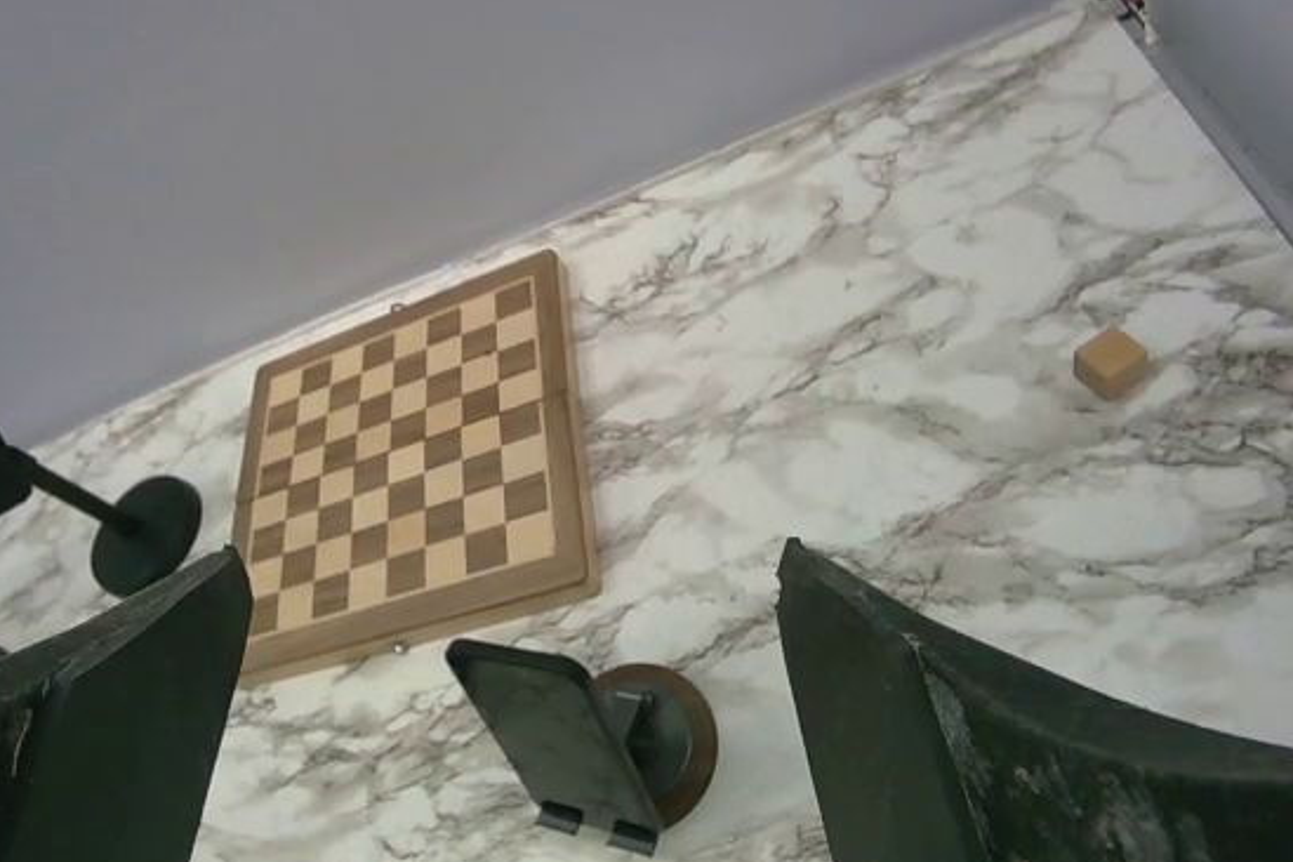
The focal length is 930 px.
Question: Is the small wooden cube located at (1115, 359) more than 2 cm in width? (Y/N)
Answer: Y

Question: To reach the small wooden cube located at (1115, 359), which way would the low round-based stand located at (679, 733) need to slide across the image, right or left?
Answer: right

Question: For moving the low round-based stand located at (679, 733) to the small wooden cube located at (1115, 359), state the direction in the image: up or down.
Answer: up

